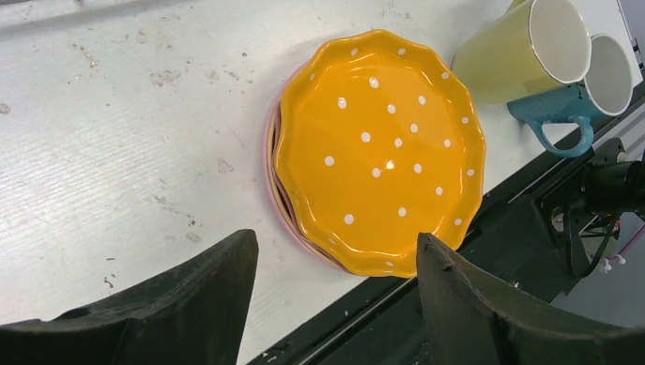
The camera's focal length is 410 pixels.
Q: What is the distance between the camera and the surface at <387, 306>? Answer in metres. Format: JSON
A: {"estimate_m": 0.380}
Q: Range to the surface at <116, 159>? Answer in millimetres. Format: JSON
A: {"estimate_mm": 298}
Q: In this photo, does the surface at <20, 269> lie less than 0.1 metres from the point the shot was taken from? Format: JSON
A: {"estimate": false}
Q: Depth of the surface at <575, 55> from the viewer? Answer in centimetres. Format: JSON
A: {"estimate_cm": 35.6}
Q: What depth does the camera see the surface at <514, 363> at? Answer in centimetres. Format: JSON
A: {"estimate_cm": 5.8}
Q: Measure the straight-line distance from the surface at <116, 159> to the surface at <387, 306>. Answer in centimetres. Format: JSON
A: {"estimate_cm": 26.0}
